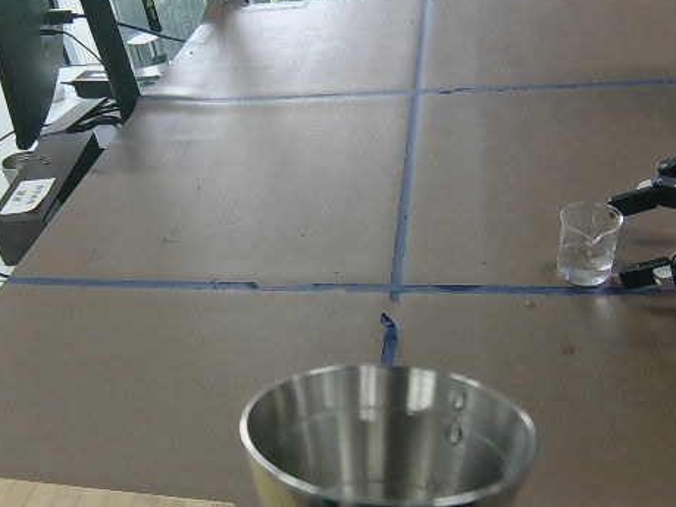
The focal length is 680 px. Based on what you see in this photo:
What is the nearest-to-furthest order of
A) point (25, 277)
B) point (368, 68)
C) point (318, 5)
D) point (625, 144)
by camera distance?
1. point (25, 277)
2. point (625, 144)
3. point (368, 68)
4. point (318, 5)

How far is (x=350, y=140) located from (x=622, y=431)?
0.49m

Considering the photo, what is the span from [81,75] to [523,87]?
32.01 inches

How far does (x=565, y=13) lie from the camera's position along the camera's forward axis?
1.09m

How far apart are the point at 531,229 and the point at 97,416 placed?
0.43m

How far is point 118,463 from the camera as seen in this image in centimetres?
49.9

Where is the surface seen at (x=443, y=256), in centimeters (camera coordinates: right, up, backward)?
(10.0, -0.3, -65.4)

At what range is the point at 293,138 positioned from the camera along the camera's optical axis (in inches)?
34.24

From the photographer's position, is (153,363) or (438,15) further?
(438,15)

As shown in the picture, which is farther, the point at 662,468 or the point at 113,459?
the point at 113,459

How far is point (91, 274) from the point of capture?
686mm

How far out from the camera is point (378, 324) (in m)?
0.59

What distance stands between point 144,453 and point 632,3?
1004 millimetres

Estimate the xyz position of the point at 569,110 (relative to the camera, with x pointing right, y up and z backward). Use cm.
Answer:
(28.1, 17.3, -84.8)

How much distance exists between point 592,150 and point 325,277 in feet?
1.14

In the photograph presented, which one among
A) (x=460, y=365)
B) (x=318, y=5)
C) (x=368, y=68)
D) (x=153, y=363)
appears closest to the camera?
(x=460, y=365)

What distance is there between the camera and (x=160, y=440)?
51.3cm

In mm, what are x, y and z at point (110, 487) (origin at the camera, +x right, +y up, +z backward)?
(-164, -169, -483)

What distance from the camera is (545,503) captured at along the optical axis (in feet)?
1.45

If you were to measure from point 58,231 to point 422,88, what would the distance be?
50.4 cm

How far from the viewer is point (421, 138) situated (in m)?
0.83

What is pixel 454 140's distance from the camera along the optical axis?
2.702 feet
